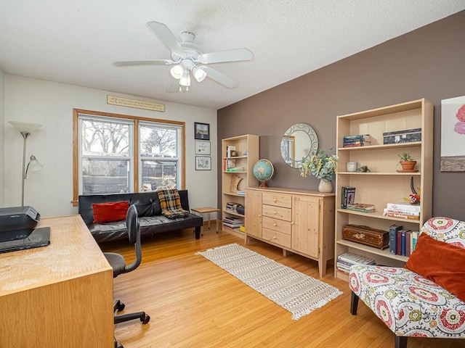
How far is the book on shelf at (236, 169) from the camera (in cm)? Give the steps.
Opposite edges: (226, 169), (244, 169)
True span ≈ 34.3 cm
Apparent span = 244 − 226 = 18 px
Focal length ≈ 240 px
Distance from the camera = focal length × true span / apparent span = 240 × 34.3 / 18 = 457.3 cm
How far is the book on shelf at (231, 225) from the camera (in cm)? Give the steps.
Opposite edges: (222, 223), (240, 226)
True span ≈ 33.8 cm
Apparent span = √((240 − 222)² + (226 − 223)²) = 18 px
Distance from the camera = focal length × true span / apparent span = 240 × 33.8 / 18 = 450.7 cm
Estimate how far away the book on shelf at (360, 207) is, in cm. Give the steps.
Opposite edges: (346, 206), (375, 209)
True span ≈ 31.3 cm
Apparent span = √((375 − 346)² + (209 − 206)²) = 29 px
Distance from the camera = focal length × true span / apparent span = 240 × 31.3 / 29 = 259.0 cm
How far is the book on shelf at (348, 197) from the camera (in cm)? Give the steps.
Opposite edges: (347, 186), (346, 208)
True span ≈ 25.0 cm
Apparent span = √((347 − 346)² + (208 − 186)²) = 22 px
Distance from the camera = focal length × true span / apparent span = 240 × 25.0 / 22 = 272.7 cm
